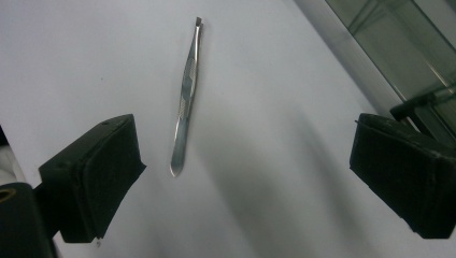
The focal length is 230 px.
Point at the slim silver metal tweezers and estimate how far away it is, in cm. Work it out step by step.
Position in the image: (186, 96)
Opposite edges: (175, 176), (198, 17)
Span in pixels = √((198 - 175)² + (176 - 17)²) = 161 px
Physical span ≈ 9.3 cm
Depth = focal length · physical span / span in pixels = 230 · 9.3 / 161 = 13.3 cm
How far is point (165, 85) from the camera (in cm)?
13.5
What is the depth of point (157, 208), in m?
0.13
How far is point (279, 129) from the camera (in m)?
0.13
